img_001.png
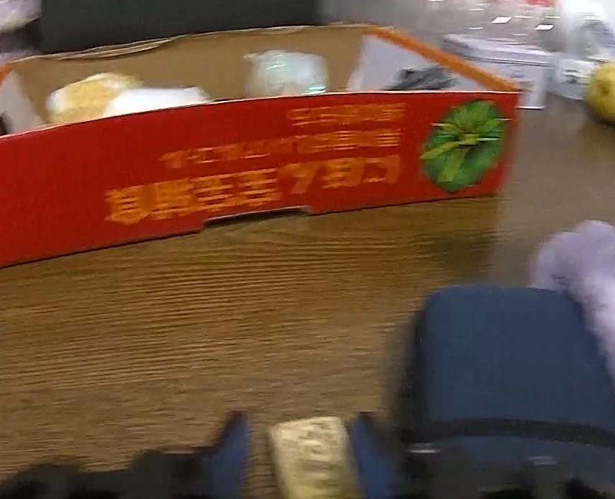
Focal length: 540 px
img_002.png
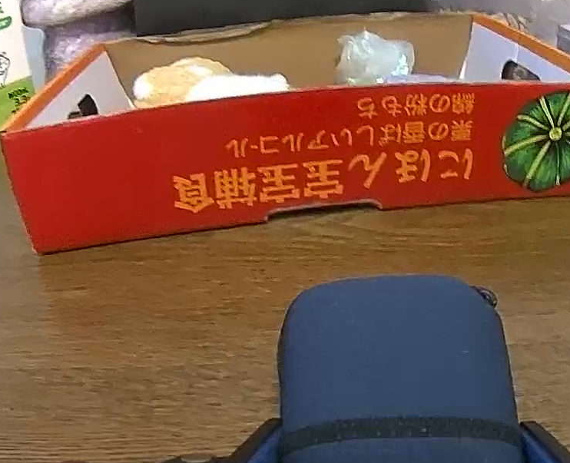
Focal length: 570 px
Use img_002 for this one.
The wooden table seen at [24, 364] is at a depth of 22.7 cm.
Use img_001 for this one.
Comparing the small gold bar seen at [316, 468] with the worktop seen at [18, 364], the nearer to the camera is the small gold bar.
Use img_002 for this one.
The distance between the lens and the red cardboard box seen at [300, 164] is 28.6 cm.
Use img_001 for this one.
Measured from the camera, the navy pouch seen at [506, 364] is 15.7 cm away.
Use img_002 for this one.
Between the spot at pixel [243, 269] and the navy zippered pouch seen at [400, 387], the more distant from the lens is the spot at pixel [243, 269].
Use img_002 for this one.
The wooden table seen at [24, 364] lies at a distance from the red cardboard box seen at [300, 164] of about 16.1 cm.
